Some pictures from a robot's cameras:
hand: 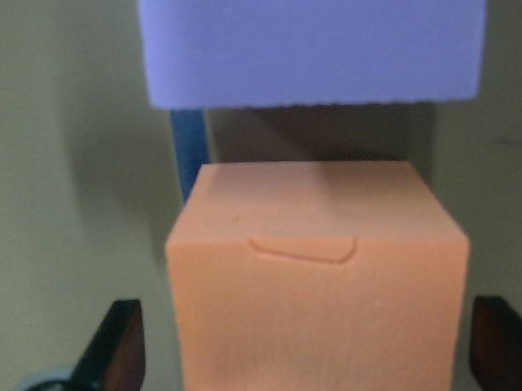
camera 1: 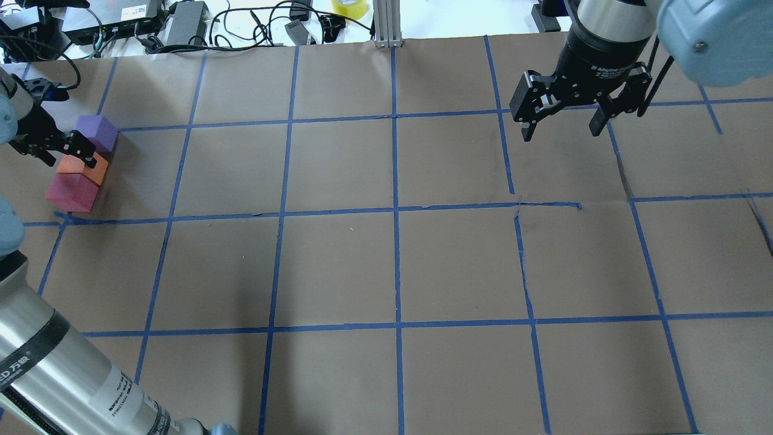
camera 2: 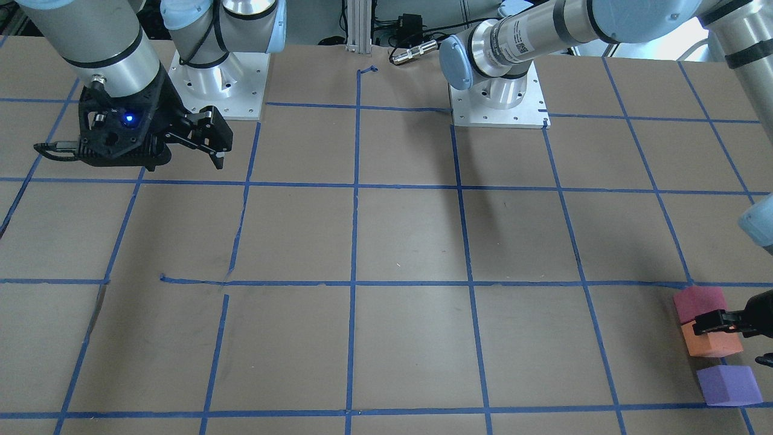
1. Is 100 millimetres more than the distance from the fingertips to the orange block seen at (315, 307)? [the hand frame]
yes
